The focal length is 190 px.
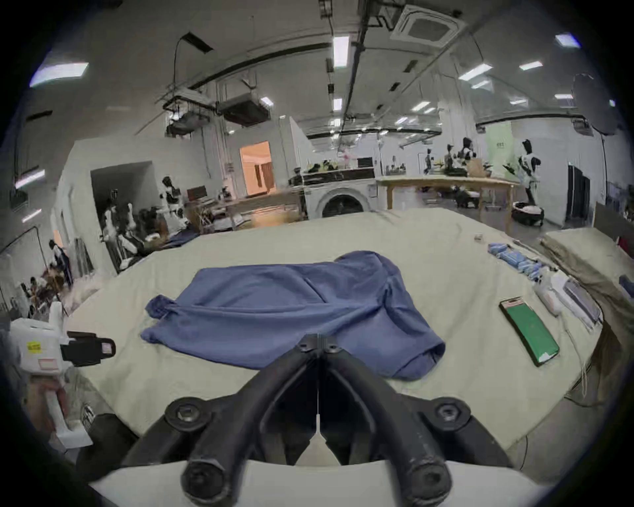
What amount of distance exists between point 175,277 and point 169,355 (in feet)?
1.39

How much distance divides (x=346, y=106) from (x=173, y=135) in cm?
647.1

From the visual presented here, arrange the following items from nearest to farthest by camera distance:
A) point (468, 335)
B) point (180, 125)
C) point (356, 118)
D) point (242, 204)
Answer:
point (468, 335), point (242, 204), point (180, 125), point (356, 118)

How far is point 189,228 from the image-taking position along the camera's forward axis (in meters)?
3.30

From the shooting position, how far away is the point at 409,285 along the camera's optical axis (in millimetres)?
375

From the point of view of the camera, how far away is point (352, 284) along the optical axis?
378mm

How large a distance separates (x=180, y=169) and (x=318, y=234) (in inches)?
228.24

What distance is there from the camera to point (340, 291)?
14.41 inches

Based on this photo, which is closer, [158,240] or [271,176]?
[158,240]

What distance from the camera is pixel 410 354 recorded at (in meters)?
0.21

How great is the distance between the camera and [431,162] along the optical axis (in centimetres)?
512.7

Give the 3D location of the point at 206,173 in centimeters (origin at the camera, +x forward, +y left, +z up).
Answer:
(525.1, 371.7, 269.8)

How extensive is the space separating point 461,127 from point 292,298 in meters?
7.22

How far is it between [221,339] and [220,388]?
0.10m

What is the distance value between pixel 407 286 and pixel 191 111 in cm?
625.3

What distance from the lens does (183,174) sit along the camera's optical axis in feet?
14.25

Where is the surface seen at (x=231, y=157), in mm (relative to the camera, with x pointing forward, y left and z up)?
(5657, 3024, 3413)

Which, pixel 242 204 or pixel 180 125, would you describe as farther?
pixel 180 125

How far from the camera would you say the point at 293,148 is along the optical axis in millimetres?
5665

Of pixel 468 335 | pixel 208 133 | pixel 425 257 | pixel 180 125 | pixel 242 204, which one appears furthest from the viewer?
pixel 208 133

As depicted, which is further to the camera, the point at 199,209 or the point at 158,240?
the point at 199,209

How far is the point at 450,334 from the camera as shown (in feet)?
0.77

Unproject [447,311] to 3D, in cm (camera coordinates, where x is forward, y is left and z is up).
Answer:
(28.0, -24.0, -10.7)
